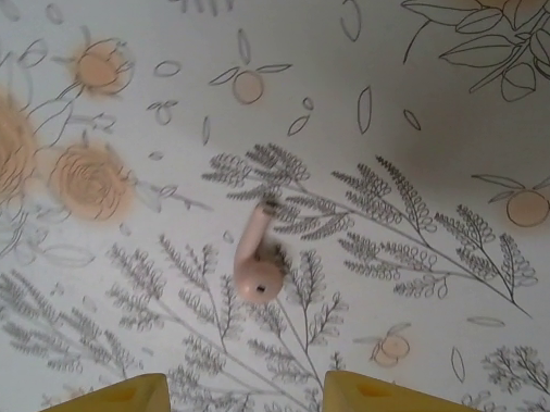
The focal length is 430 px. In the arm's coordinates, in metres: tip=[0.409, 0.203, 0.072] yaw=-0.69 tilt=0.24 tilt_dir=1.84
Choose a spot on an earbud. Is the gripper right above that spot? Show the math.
Earbud: pixel (258, 278)
Going straight down, the gripper lands at: (272, 294)
Gap right in the picture ≈ -0.004 m
Gap up in the picture ≈ 0.005 m
Picture right, in the arm's axes = (cos(yaw), sin(yaw)) = (cos(-0.69), sin(-0.69)) = (0.771, -0.637)
Picture up, in the arm's axes = (-sin(yaw), cos(yaw)) = (0.637, 0.771)
Move = gap right × picture right + gap up × picture up = -0.004 × (0.771, -0.637) + 0.005 × (0.637, 0.771) = (0.000, 0.006) m
Target = tip + move = (0.409, 0.203) + (0.000, 0.006) = (0.409, 0.209) m
Length of the move = √(0.000² + 0.006²) = 0.006 m
Lined up (within 0.02 m)? 0.006 < 0.02, so yes
